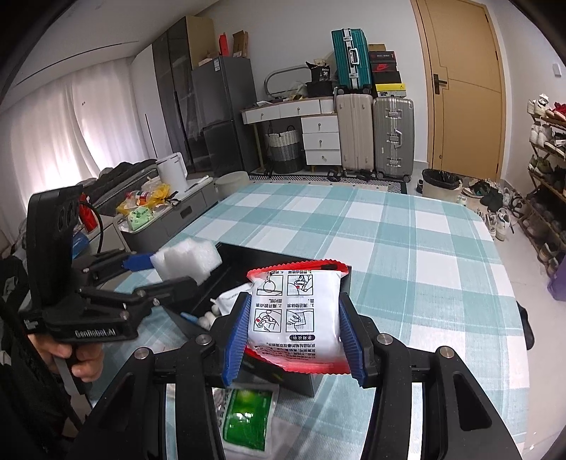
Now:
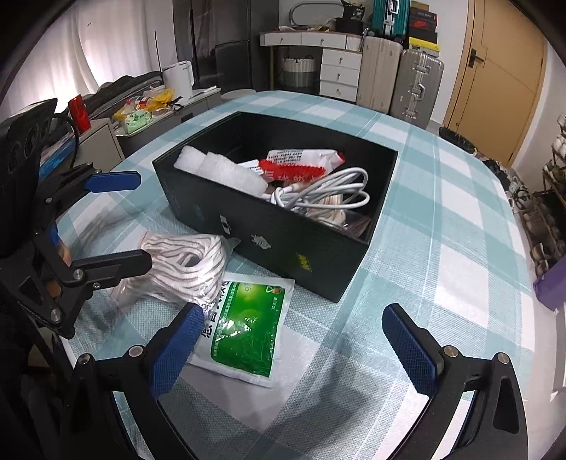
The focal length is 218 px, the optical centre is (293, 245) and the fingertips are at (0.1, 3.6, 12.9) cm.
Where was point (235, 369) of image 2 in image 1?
[240, 446]
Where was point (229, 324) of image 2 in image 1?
[233, 418]
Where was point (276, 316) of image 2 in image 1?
[266, 411]
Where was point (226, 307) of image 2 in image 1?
[230, 407]
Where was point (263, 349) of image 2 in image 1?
[258, 433]
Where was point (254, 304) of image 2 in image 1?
[250, 404]
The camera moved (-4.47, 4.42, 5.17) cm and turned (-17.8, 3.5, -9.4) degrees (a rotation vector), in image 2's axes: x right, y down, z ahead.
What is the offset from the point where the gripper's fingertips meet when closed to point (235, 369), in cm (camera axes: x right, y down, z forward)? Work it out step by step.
Same point in image 1: (240, 446)
Lens distortion: too large to triangulate
Estimated depth ≈ 11.9 cm
Right of the camera ≈ -3.7 cm
Down from the camera ≈ 7.9 cm
From the fingertips = (right, down, depth) - fingertips = (-3.7, 7.9, 11.9) - (0.1, 3.6, 12.9) = (-3.8, 4.3, -1.0) cm
Would closing now pinch that exact spot? no
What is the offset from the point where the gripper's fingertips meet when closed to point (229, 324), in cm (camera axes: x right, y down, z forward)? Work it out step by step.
Same point in image 1: (233, 418)
Lens distortion: too large to triangulate
Estimated depth ≈ 12.9 cm
Right of the camera ≈ -4.1 cm
Down from the camera ≈ 5.1 cm
From the fingertips = (right, down, depth) - fingertips = (-4.1, 5.1, 12.9) - (0.1, 3.6, 12.9) = (-4.2, 1.5, 0.0) cm
Would closing now pinch that exact spot? maybe
